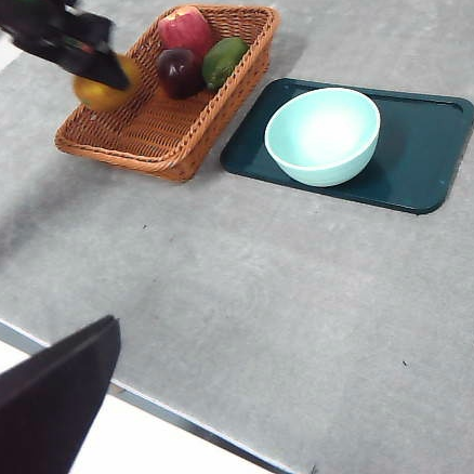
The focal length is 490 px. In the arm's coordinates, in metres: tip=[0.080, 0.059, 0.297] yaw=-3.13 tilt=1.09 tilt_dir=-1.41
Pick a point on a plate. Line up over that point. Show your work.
Plate: pixel (431, 149)
Spot straight below the gripper: below the picture
Error right in the picture ≈ 0.069 m
Error up in the picture ≈ 0.331 m
Picture right, in the arm's axes = (cos(yaw), sin(yaw)) = (cos(-3.13), sin(-3.13)) = (-1.000, -0.012)
Picture up, in the arm's axes = (-sin(yaw), cos(yaw)) = (0.012, -1.000)
Move = error right × picture right + error up × picture up = 0.069 × (-1.000, -0.012) + 0.331 × (0.012, -1.000) = (-0.065, -0.332) m
New position = tip + move = (0.080, 0.059) + (-0.065, -0.332) = (0.015, -0.273) m
Length of the move = √((-0.065)² + (-0.332)²) = 0.338 m
Lined up before moving (within 0.02 m)? 0.338 ≥ 0.02, so no
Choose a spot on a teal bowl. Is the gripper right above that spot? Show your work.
Teal bowl: pixel (323, 134)
Spot straight below the gripper: below the picture
Error right in the picture ≈ -0.044 m
Error up in the picture ≈ 0.368 m
Picture right, in the arm's axes = (cos(yaw), sin(yaw)) = (cos(-3.13), sin(-3.13)) = (-1.000, -0.012)
Picture up, in the arm's axes = (-sin(yaw), cos(yaw)) = (0.012, -1.000)
Move = error right × picture right + error up × picture up = -0.044 × (-1.000, -0.012) + 0.368 × (0.012, -1.000) = (0.048, -0.367) m
New position = tip + move = (0.080, 0.059) + (0.048, -0.367) = (0.128, -0.308) m
Length of the move = √(0.048² + (-0.367)²) = 0.370 m
Lined up (within 0.02 m)? 0.370 ≥ 0.02, so no
